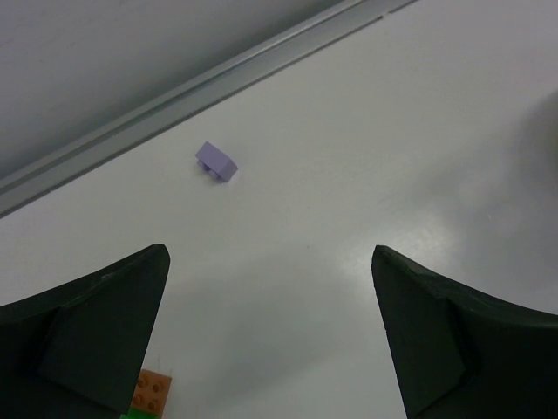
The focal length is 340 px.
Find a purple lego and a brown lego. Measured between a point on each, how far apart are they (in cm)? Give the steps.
Purple lego: at (214, 161), depth ≈ 32.6 cm
Brown lego: at (152, 386), depth ≈ 31.1 cm
Offset across the image ≈ 21.6 cm
Depth offset = 32.6 - 31.1 = 1.5 cm
Total distance = √(offset across the image² + depth offset²) = √(21.6² + 1.5²) = 21.7 cm
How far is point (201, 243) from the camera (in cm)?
34.4
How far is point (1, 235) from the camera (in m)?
0.374
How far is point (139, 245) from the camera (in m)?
0.352
